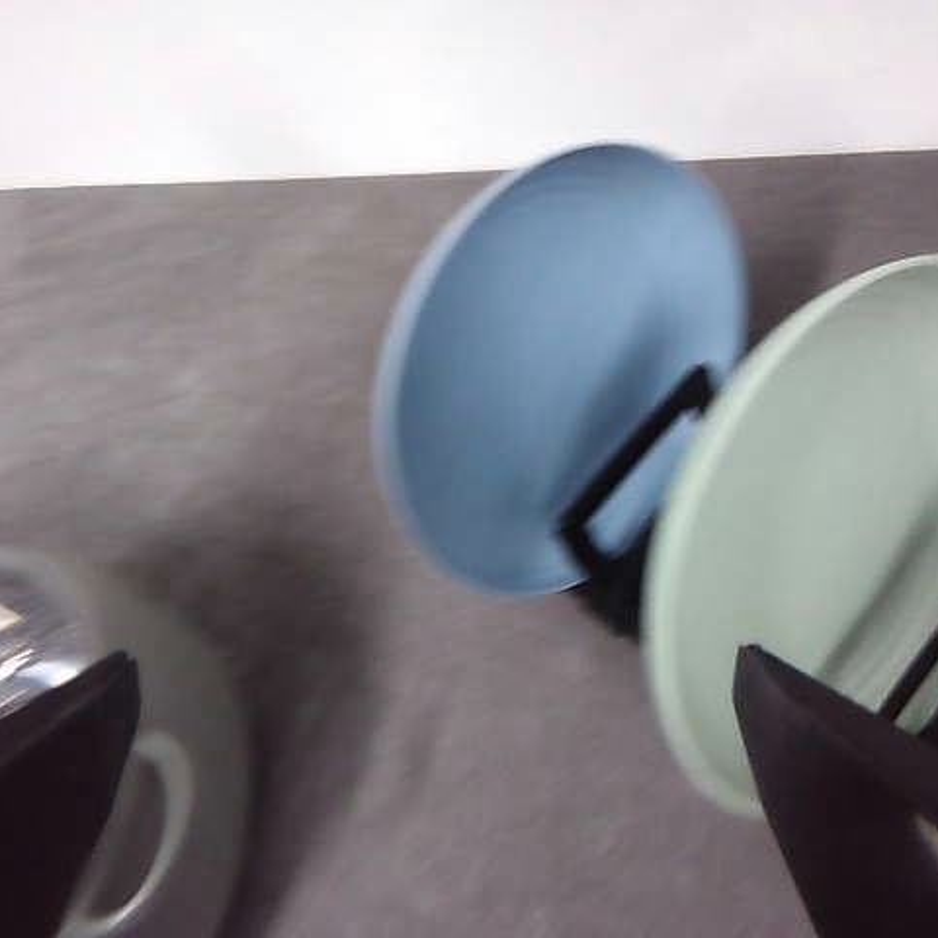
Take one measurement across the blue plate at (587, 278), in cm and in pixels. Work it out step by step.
Real size: about 19.4 cm
Edges: (417, 539), (679, 164)
Apparent size = sqrt((679 - 417)^2 + (539 - 164)^2) = 457 px
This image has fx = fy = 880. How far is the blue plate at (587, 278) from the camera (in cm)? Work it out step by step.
Distance = focal length * real size / apparent size = 880 * 19.4 / 457 = 37.4 cm
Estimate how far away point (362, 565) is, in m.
0.51
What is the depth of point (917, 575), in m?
0.36
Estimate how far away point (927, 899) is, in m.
0.08
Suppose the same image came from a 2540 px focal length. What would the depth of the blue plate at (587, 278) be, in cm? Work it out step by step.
Distance = focal length * real size / apparent size = 2540 * 19.4 / 457 = 107.8 cm
